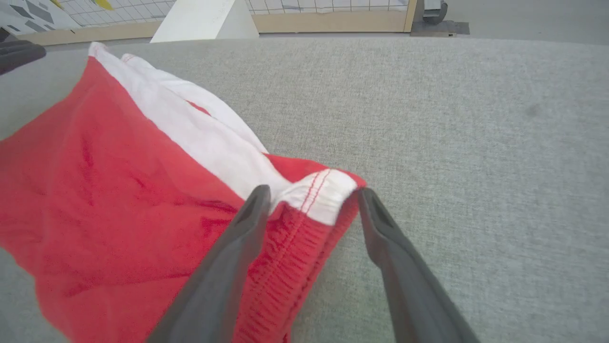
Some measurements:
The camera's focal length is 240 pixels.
**Question:** Say how far the gathered elastic waistband at (285, 266) is from the spot at (339, 225). Use centimeters.
**Answer:** 3.2 cm

**Question:** Depth reading at the gathered elastic waistband at (285, 266) in centimeters?
**Answer:** 10.8 cm

**Question:** How far off is the spot at (143, 272) from whoever took this picture in centimeters?
**Answer:** 12.8 cm

**Question:** If I'm looking through this camera, how far away is the spot at (45, 94) in centimeters?
**Answer:** 26.0 cm

**Question:** How long would a straight line from the spot at (214, 71) to the spot at (45, 94) be in centimeters?
**Answer:** 22.5 cm

**Question:** Determine the distance from the spot at (399, 301) to the spot at (143, 272). Use centimeters.
**Answer:** 13.4 cm

**Question:** Along the viewing direction, how far away is the spot at (399, 301) in centimeters?
**Answer:** 6.6 cm

